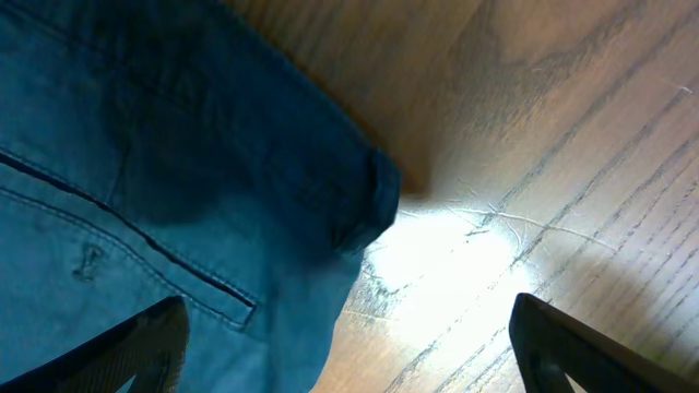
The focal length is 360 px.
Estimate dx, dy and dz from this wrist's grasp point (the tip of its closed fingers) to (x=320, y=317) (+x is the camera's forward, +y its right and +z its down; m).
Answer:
(0.058, -0.011, 0.018)

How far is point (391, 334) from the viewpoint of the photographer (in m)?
0.155

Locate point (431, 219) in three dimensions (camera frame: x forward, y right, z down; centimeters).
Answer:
(14.0, 3.4, 1.0)

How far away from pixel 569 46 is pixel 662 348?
0.134 meters

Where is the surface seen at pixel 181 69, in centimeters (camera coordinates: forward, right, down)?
(12.9, -6.0, -4.6)

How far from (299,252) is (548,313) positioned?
0.092 meters

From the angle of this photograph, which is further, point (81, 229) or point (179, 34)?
point (81, 229)

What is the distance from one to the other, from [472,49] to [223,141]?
9.6 centimetres

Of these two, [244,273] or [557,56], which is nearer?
[557,56]

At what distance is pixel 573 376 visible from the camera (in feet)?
0.219

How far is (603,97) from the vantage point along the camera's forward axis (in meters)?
0.125

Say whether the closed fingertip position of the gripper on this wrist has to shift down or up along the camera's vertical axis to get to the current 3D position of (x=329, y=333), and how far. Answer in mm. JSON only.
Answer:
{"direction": "down", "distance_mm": 26}

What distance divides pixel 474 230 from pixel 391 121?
0.054 metres

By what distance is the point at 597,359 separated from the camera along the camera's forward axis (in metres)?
0.063

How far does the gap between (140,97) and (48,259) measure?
0.084m

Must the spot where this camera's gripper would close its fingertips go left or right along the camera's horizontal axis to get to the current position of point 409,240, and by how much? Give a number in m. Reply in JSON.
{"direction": "right", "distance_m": 0.025}

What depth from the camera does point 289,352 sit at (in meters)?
0.158

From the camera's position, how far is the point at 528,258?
5.60 inches

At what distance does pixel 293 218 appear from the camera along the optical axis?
0.142m

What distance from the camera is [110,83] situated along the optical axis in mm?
131

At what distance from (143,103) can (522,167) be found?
145mm

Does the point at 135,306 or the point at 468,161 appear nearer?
the point at 468,161

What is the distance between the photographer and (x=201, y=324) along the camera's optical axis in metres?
0.156

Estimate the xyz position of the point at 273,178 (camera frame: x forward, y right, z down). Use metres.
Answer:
(0.138, -0.028, -0.006)

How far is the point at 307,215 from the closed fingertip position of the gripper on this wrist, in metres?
0.055
